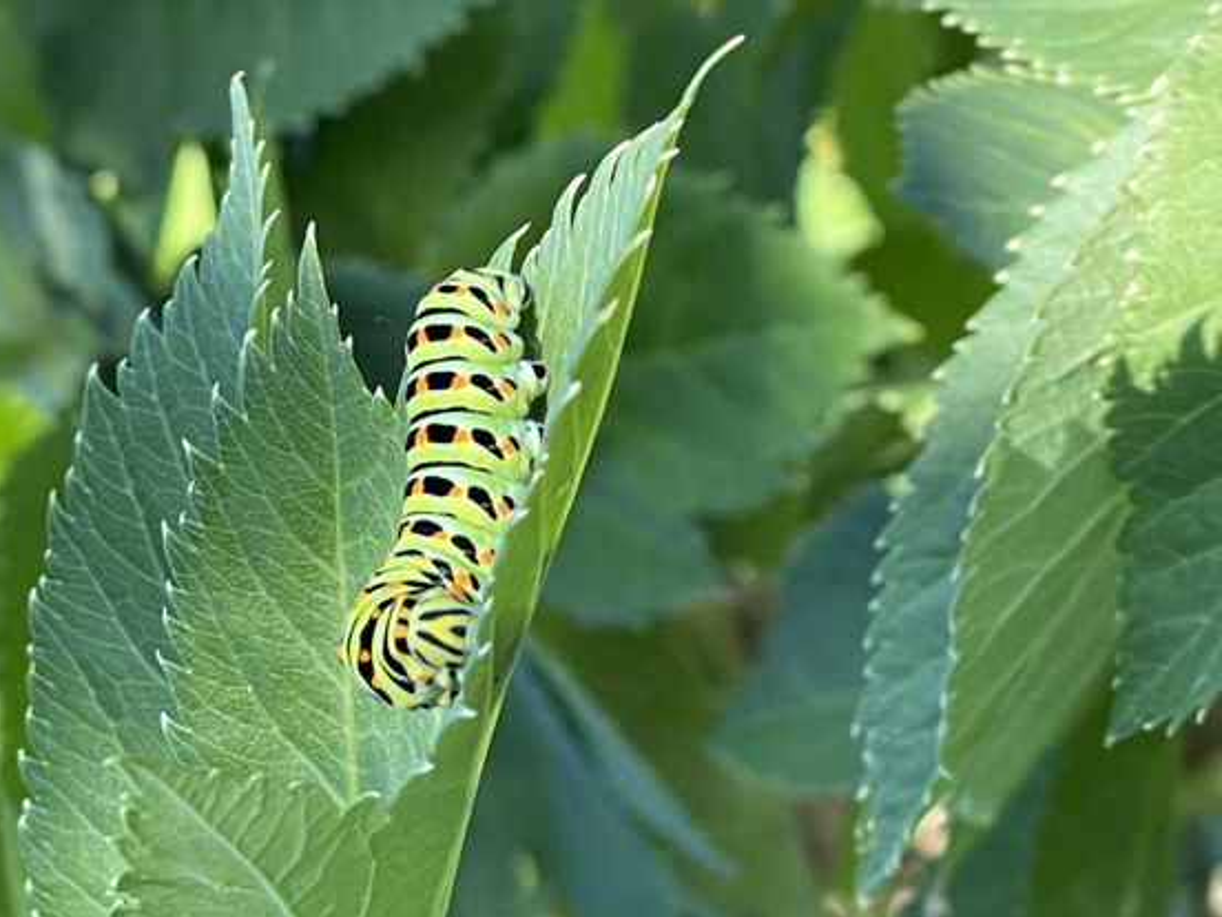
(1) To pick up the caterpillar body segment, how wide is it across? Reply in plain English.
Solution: The real-world width of the caterpillar body segment is close to 0.009 m.
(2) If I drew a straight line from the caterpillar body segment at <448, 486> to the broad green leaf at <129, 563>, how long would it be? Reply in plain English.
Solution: The broad green leaf at <129, 563> lies at a distance from the caterpillar body segment at <448, 486> of about 0.025 m.
